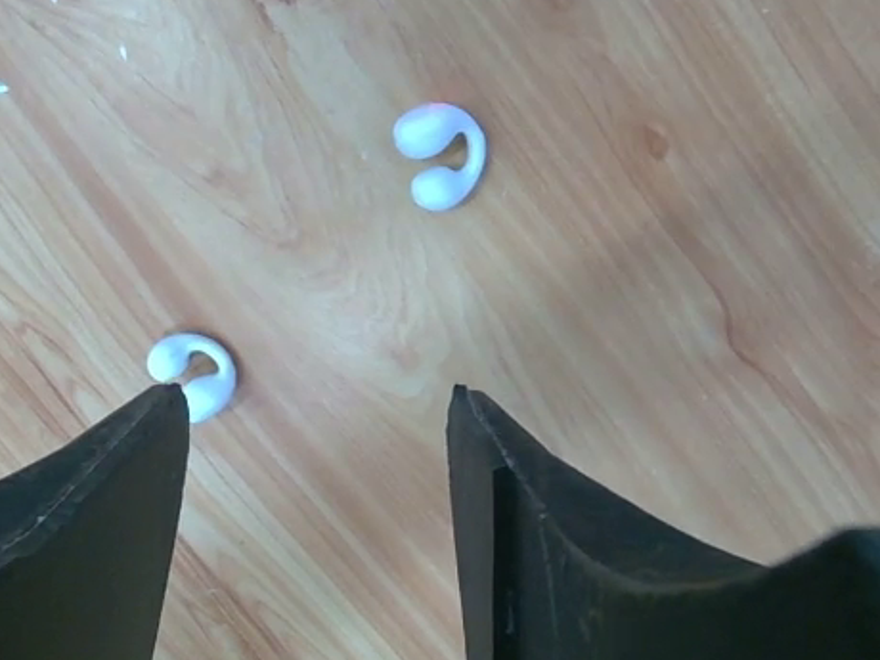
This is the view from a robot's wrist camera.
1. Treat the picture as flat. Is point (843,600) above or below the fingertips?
below
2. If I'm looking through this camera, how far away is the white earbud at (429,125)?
21.3cm
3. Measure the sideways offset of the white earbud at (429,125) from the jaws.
2.9cm right
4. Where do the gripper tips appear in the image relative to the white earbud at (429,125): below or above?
below
